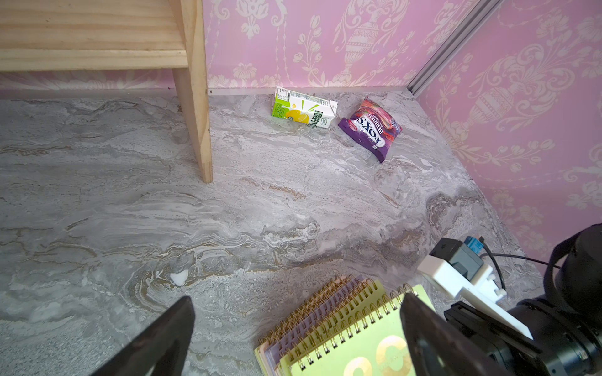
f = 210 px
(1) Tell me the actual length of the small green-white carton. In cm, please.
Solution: 13.1 cm
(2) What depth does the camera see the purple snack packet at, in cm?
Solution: 49.3 cm
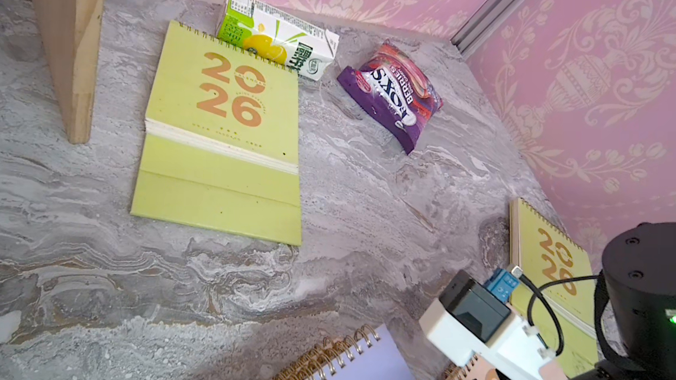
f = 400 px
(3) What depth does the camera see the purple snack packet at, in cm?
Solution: 51.9 cm
